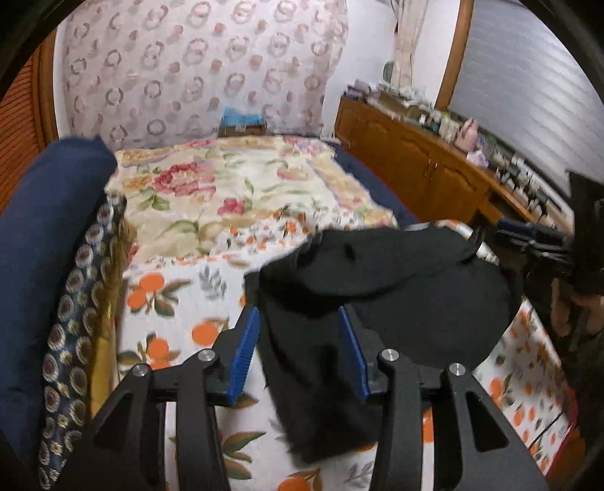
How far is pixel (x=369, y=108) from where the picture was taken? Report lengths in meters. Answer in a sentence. Judging by eye, pixel (x=369, y=108) is 1.55 metres from the camera.
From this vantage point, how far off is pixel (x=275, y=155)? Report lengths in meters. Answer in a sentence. The depth of pixel (x=275, y=155) is 1.05 metres.
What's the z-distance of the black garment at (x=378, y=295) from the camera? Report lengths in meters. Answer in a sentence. The distance from the camera to the black garment at (x=378, y=295) is 0.18 metres.
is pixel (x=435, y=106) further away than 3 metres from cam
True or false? False.
